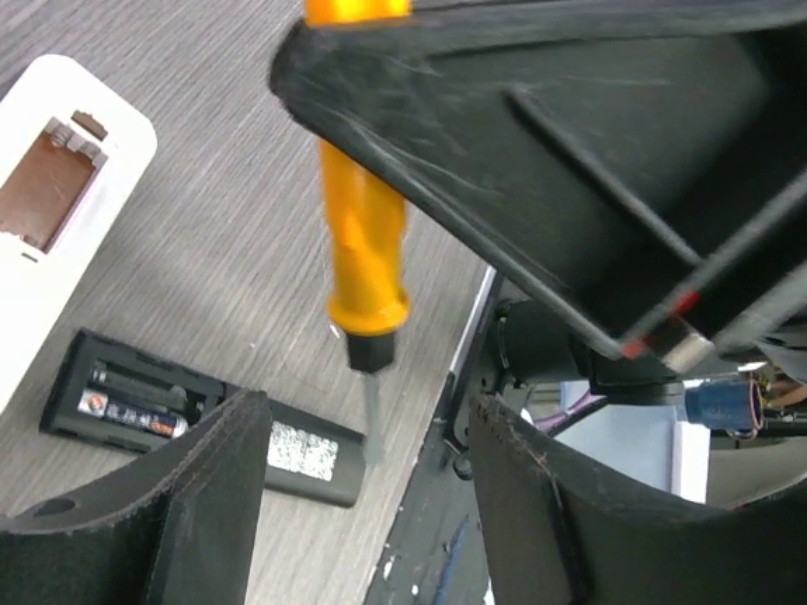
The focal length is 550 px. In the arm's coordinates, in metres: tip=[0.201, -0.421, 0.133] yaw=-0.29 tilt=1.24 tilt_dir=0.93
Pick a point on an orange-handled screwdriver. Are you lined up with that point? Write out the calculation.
Orange-handled screwdriver: at (365, 212)
Spot straight below the gripper: (169, 422)
Error right in the picture ≈ -0.039 m (measured parallel to the ground, though from here the point appears right of the landing spot)
Error up in the picture ≈ 0.029 m
Picture right, in the arm's axes = (cos(yaw), sin(yaw)) = (cos(-0.29), sin(-0.29)) = (0.958, -0.286)
Picture up, in the arm's axes = (-sin(yaw), cos(yaw)) = (0.286, 0.958)
Move = error right * picture right + error up * picture up = -0.039 * (0.958, -0.286) + 0.029 * (0.286, 0.958) = (-0.029, 0.039) m
Target = tip + move = (0.201, -0.421) + (-0.029, 0.039) = (0.172, -0.382) m
Length of the move = sqrt((-0.029)^2 + 0.039^2) = 0.049 m
Lined up (within 0.02 m)? 0.049 >= 0.02, so no
